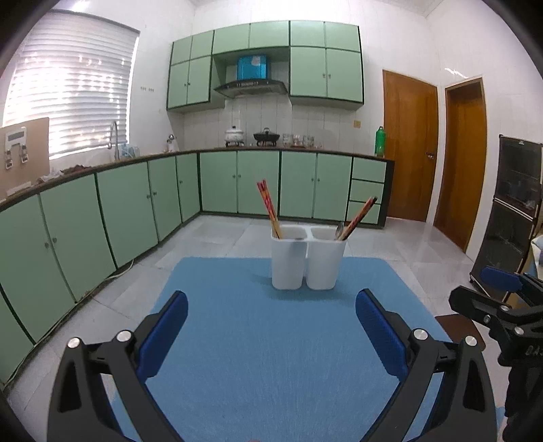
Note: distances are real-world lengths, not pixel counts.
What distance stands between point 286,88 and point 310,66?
1.568 ft

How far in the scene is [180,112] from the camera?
7.688 ft

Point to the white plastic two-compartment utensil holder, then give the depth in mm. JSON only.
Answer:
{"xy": [307, 262], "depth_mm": 418}

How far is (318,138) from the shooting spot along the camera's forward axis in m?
2.34

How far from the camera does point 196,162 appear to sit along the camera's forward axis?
216.2cm

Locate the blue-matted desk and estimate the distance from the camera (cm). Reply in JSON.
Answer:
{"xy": [238, 340], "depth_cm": 30.7}

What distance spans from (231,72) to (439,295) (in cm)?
324.0

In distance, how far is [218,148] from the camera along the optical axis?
6.947ft

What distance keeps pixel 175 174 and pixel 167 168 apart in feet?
0.52

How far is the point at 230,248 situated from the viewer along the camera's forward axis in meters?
1.68

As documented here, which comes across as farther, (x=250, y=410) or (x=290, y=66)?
(x=290, y=66)

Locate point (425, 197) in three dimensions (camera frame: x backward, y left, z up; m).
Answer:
(-2.325, -2.175, 0.476)

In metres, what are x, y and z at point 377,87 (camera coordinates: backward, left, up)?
(-1.910, -1.341, 1.809)

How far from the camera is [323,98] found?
5.840 ft

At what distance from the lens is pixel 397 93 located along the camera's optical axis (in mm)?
1873

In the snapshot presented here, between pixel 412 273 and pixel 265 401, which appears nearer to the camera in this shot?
pixel 265 401

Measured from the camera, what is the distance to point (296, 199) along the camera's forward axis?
2.16 meters

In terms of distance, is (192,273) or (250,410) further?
(192,273)

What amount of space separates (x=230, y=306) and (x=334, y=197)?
191.4 cm
